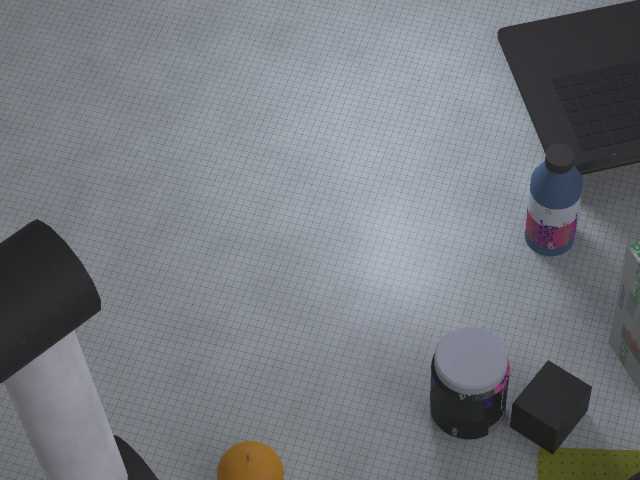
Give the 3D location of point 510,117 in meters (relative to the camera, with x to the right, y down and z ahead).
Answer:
(0.221, -0.142, 1.932)

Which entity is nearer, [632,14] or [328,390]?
[328,390]

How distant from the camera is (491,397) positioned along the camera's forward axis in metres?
1.62

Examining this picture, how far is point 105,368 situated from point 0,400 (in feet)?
0.37

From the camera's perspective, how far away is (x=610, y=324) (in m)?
1.76

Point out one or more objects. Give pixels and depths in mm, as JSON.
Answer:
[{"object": "jar", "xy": [469, 383], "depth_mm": 1607}]

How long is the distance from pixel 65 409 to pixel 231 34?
2.711 feet

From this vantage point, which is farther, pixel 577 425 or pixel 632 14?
pixel 632 14

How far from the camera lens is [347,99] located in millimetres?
1956

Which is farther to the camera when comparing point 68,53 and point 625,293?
point 68,53

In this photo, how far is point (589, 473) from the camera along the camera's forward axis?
165.8cm

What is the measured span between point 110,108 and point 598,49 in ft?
1.90

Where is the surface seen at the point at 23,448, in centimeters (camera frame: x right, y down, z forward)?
(-30.2, 21.2, 169.8)

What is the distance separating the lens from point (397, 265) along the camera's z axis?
1815 mm

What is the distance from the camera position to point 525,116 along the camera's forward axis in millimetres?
1932

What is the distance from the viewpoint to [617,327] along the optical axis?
1708 millimetres

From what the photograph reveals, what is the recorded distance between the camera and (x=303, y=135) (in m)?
1.93

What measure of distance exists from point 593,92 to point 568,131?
0.07 meters
